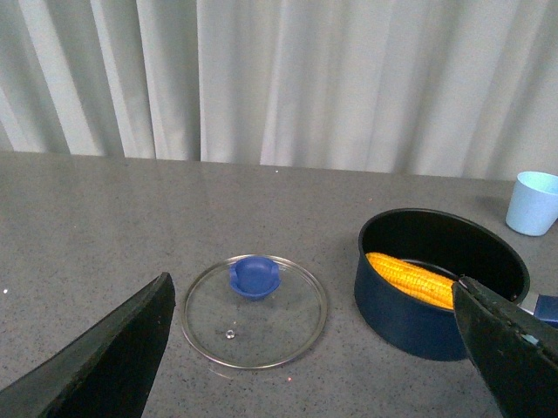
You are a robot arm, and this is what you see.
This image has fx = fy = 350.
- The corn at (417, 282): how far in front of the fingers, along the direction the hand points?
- Still 0.208 m.
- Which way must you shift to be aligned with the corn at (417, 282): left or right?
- Right, no doubt.
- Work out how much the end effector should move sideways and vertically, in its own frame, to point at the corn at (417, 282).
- Move the gripper 0.141 m to the right and 0.180 m down.
